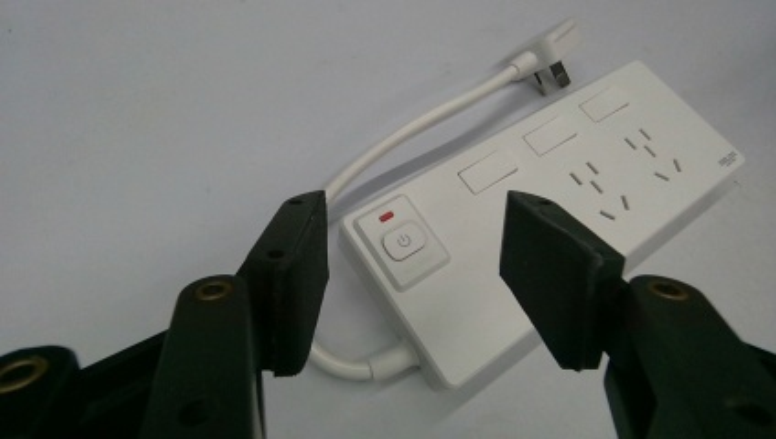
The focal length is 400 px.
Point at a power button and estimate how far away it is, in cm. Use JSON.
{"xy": [403, 240], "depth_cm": 17.3}
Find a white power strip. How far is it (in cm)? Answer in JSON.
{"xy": [615, 152], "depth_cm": 20.8}
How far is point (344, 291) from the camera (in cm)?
18.8
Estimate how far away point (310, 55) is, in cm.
24.5
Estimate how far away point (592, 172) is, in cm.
20.1
